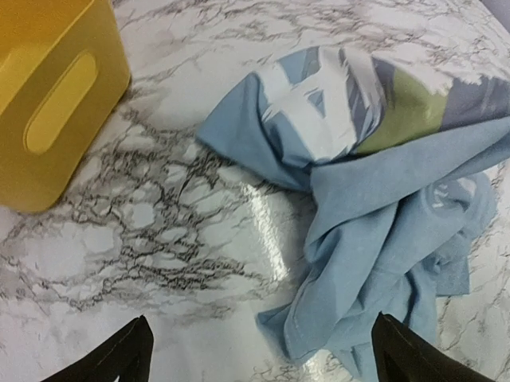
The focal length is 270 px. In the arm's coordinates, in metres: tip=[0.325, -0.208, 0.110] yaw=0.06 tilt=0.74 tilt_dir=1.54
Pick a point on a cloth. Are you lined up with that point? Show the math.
Cloth: at (401, 206)
Where the gripper would land if lowered straight down: (253, 308)
Offset right in the image ≈ 0.083 m
Offset up in the image ≈ 0.058 m
Image right, in the arm's axes = (cos(yaw), sin(yaw)) = (cos(0.06), sin(0.06)) = (0.998, 0.060)
Image up, in the arm's axes = (-sin(yaw), cos(yaw)) = (-0.060, 0.998)
Move = offset right × image right + offset up × image up = 0.083 × (0.998, 0.060) + 0.058 × (-0.060, 0.998) = (0.079, 0.063) m
Target = tip + move = (0.325, -0.208) + (0.079, 0.063) = (0.404, -0.145) m
Length of the move = √(0.079² + 0.063²) = 0.101 m
Lined up (within 0.02 m)? 0.101 ≥ 0.02, so no
